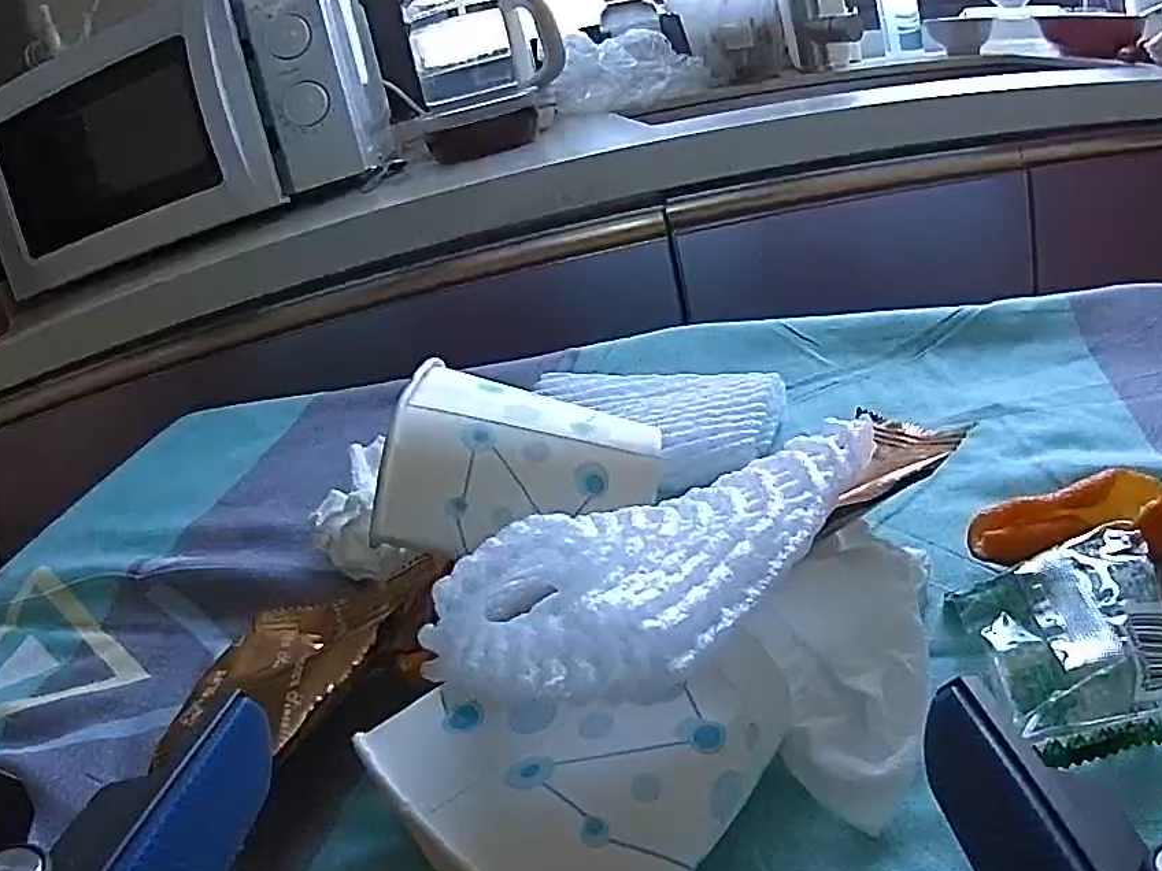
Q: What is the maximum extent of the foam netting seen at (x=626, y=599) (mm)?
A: 88 mm
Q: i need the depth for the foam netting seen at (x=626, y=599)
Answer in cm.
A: 17.0 cm
